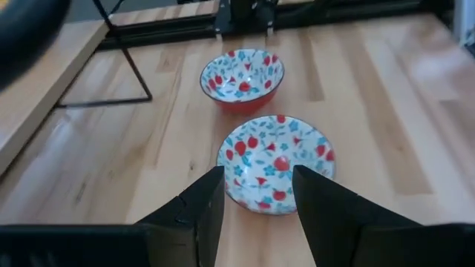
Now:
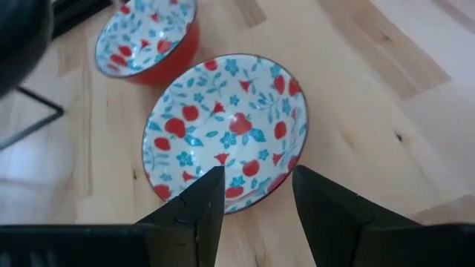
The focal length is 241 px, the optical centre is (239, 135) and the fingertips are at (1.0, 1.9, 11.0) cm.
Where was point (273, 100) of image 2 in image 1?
[311, 158]
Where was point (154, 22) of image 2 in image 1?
[245, 69]
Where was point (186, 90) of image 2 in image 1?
[257, 127]
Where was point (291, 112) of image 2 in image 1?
[322, 170]
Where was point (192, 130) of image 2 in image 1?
[248, 154]
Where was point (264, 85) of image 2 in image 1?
[309, 146]
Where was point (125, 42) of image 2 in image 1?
[220, 74]
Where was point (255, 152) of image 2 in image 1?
[286, 186]
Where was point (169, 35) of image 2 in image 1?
[251, 81]
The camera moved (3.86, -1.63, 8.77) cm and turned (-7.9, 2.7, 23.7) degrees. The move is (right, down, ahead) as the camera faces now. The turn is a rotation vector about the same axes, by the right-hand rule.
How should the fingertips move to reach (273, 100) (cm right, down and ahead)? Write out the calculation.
In image 1: (311, 158)
Lens distortion: small
Without the rotation = (311, 158) rotated by (7.9, -2.7, -23.7) degrees = (296, 97)
Disparity in x = 296 - 273 = 23 px
Pixels from centre = 296 - 239 = 57 px
Depth = (focal length * move right - pixels from centre * move ahead) / disparity = (241 * 3.86 - 57 * 8.77) / 23 = (930.26 - 499.89) / 23 = 430.37 / 23 = 18.7 cm
Right of the camera = (x - centre x) * depth / focal length = (273 - 239) * 18.7 / 241 = 2.6 cm
Down from the camera = (y - centre y) * depth / focal length = (100 - 135) * 18.7 / 241 = -2.7 cm
From the fingertips = (right, down, depth) - fingertips = (2.6, -2.7, 18.7) - (1.0, 1.9, 11.0) = (1.6, -4.6, 7.7) cm
Is that point where the fingertips would close? no
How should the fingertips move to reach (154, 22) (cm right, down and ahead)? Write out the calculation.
In image 1: (245, 69)
Lens distortion: small
Without the rotation = (245, 69) rotated by (7.9, -2.7, -23.7) degrees = (199, 38)
Disparity in x = 199 - 154 = 45 px
Pixels from centre = 199 - 239 = -40 px
Depth = (focal length * move right - pixels from centre * move ahead) / disparity = (241 * 3.86 - (-40) * 8.77) / 45 = (930.26 - (-350.8)) / 45 = 1281.06 / 45 = 28.5 cm
Right of the camera: about -10.0 cm
Down from the camera: about -13.5 cm
From the fingertips = (right, down, depth) - fingertips = (-10.0, -13.5, 28.5) - (1.0, 1.9, 11.0) = (-11.0, -15.4, 17.5) cm
Is that point where the fingertips would close? no
